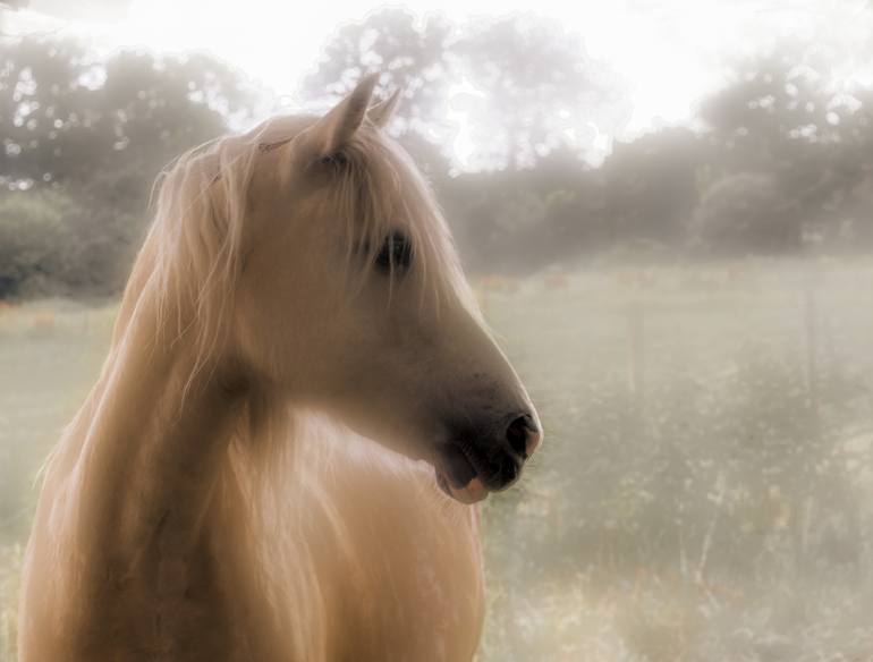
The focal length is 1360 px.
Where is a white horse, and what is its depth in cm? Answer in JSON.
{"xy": [282, 421], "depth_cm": 212.0}
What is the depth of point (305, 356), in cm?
200.2
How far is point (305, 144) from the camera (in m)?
2.01
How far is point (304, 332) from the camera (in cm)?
199.6
